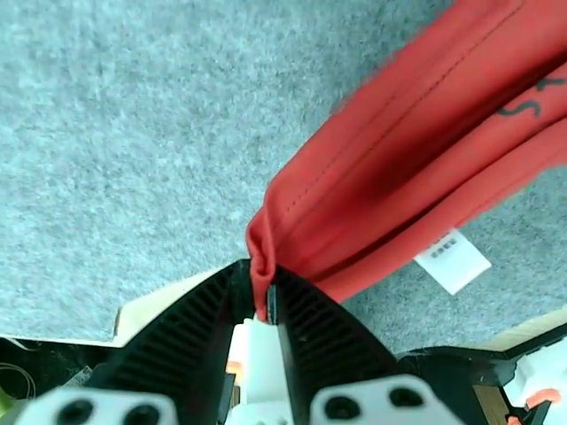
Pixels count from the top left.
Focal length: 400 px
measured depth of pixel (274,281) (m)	0.12
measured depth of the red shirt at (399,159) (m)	0.16
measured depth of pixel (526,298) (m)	0.25
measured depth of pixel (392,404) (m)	0.07
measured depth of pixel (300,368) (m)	0.09
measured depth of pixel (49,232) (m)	0.20
